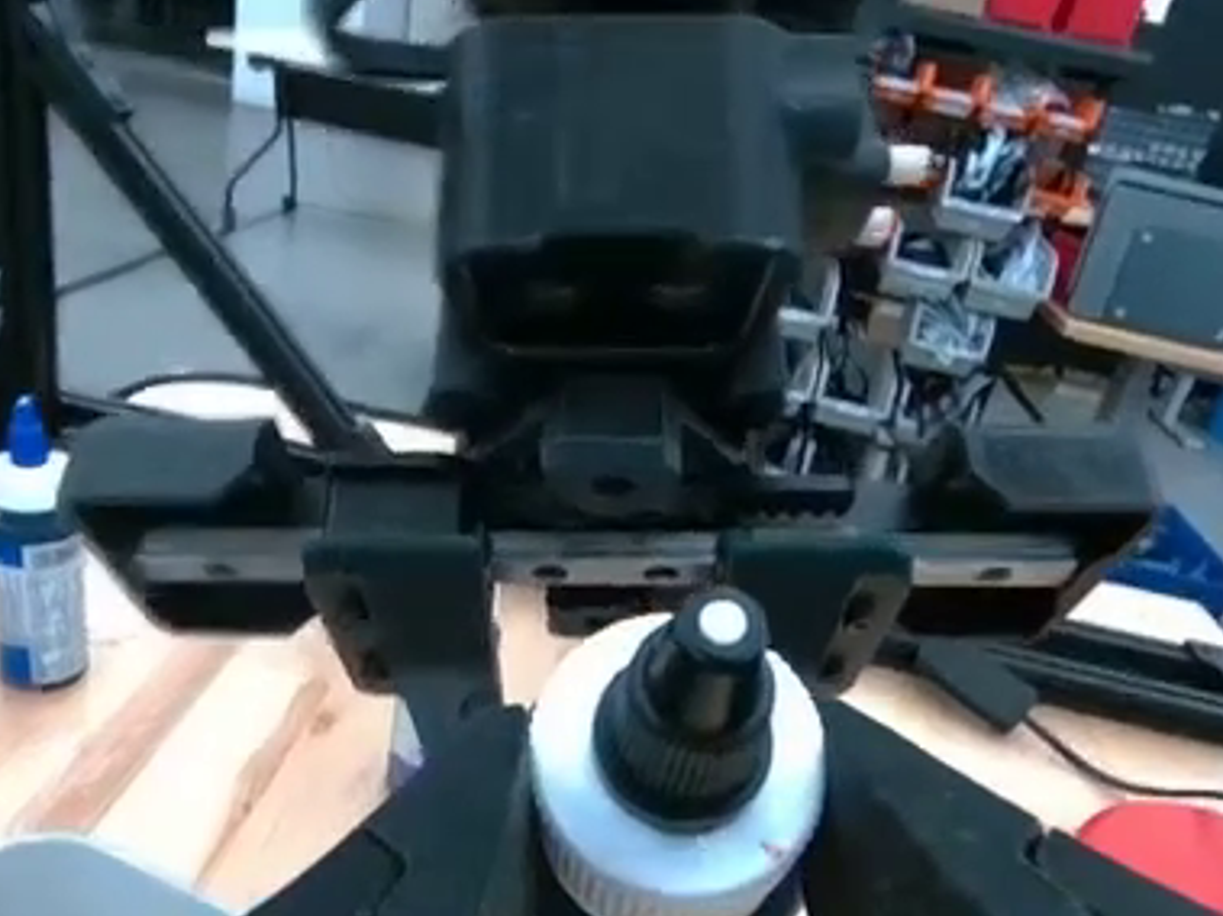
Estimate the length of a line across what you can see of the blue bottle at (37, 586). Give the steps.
Physical span ≈ 11.3 cm
Opposite edges: (22, 401), (46, 687)
Span in pixels = √((46 - 22)² + (687 - 401)²) = 287 px
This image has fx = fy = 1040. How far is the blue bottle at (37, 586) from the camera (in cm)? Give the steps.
Distance from the camera = focal length · physical span / span in pixels = 1040 · 11.3 / 287 = 40.9 cm
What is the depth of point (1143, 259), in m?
1.898
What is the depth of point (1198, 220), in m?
1.851
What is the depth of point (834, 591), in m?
0.167
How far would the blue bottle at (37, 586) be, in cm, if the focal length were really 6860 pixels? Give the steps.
Distance from the camera = focal length · physical span / span in pixels = 6860 · 11.3 / 287 = 270.1 cm
